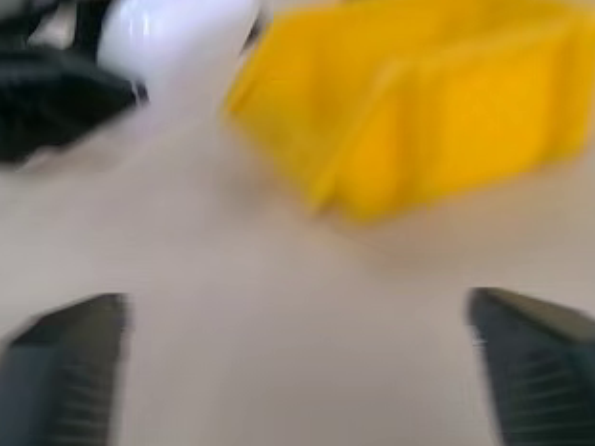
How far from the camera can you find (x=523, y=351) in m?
0.086

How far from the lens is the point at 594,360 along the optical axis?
2.90 inches

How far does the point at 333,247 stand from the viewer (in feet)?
1.177

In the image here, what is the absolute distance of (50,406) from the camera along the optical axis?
0.222 feet

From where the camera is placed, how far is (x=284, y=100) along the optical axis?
1.426ft

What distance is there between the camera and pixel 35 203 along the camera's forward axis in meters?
0.411

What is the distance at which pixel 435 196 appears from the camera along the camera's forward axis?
37.9 cm

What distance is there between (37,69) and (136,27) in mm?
36

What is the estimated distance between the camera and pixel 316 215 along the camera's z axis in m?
0.386

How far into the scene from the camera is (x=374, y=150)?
0.346 m

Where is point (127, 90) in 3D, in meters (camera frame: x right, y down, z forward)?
(-0.057, -0.044, 0.251)

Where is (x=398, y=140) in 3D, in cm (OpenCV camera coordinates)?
(4.6, -3.7, 35.0)

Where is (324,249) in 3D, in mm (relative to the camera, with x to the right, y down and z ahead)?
(12, 13, 359)

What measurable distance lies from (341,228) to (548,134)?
12.0 cm
